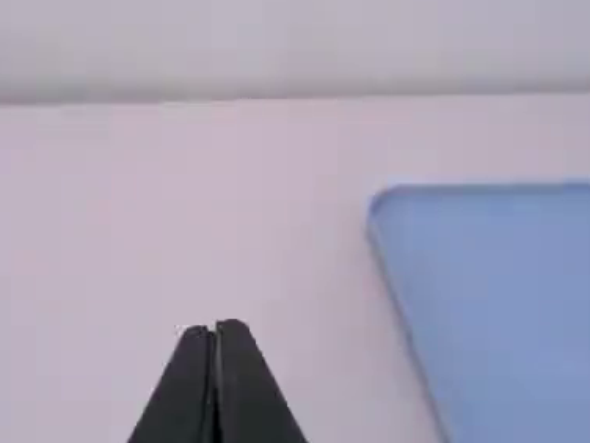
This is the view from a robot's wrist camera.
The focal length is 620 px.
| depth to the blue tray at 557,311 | 0.348 m. |
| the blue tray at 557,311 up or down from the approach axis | Down. |
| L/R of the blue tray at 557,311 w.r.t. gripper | Right. |
